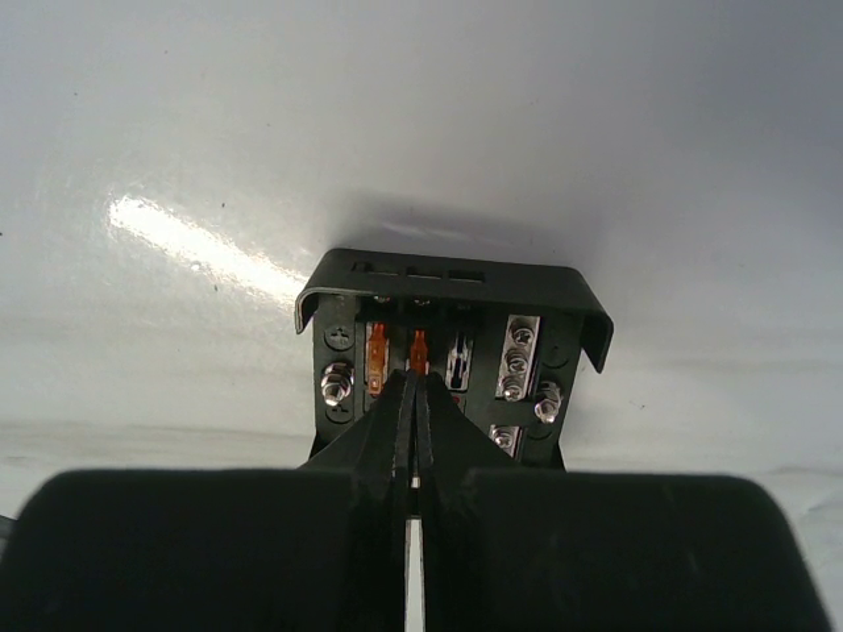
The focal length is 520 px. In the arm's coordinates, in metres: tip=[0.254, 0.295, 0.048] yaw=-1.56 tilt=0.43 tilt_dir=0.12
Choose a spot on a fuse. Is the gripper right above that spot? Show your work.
Fuse: pixel (376, 362)
Where the gripper would land: (414, 327)
Offset right in the image ≈ -0.008 m
Offset up in the image ≈ 0.005 m (measured parallel to the ground, though from here the point appears below the landing spot)
Image right, in the arm's axes = (cos(yaw), sin(yaw)) = (cos(-1.56), sin(-1.56)) = (0.011, -1.000)
Image up, in the arm's axes = (-sin(yaw), cos(yaw)) = (1.000, 0.011)
Move = offset right * image right + offset up * image up = -0.008 * (0.011, -1.000) + 0.005 * (1.000, 0.011) = (0.005, 0.008) m
Target = tip + move = (0.254, 0.295) + (0.005, 0.008) = (0.259, 0.303) m
Distance to move = sqrt(0.005^2 + 0.008^2) = 0.009 m
Lined up (within 0.02 m)? 0.009 < 0.02, so yes
